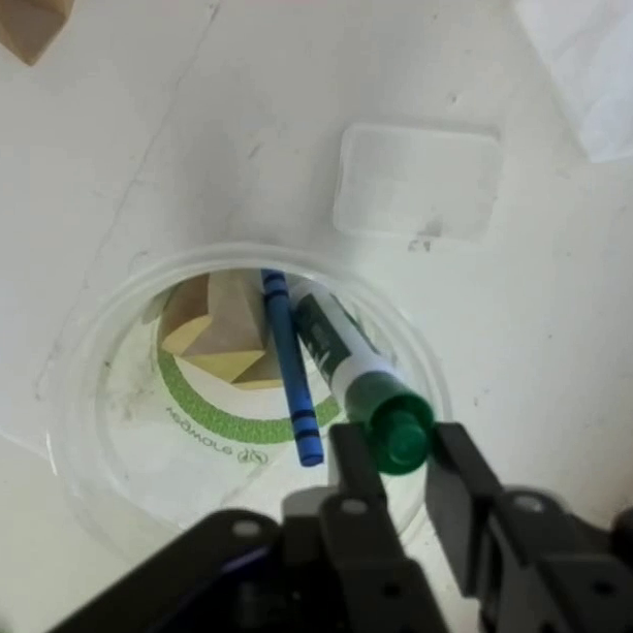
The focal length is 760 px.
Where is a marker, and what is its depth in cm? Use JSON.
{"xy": [382, 404], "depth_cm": 17.0}
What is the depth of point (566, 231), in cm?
26.8
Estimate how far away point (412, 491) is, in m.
0.30
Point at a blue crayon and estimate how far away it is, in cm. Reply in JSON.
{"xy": [273, 277], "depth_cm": 26.6}
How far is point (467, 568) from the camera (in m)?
0.14
